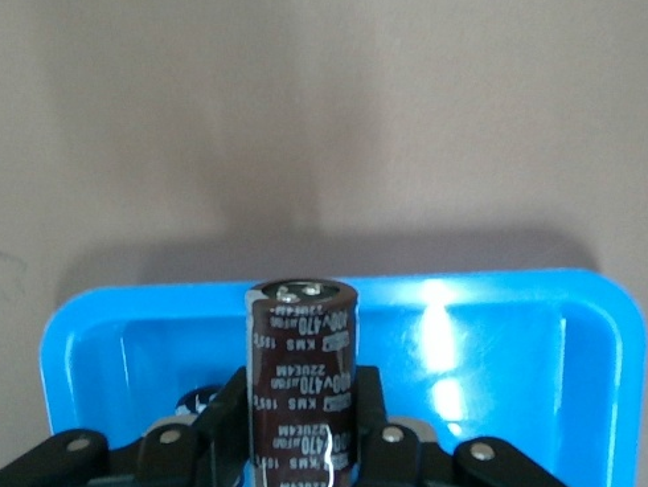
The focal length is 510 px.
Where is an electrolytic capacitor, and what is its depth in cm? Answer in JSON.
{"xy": [299, 408], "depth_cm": 12.5}
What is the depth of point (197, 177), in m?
0.235
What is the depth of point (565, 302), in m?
0.215
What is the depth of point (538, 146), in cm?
23.2
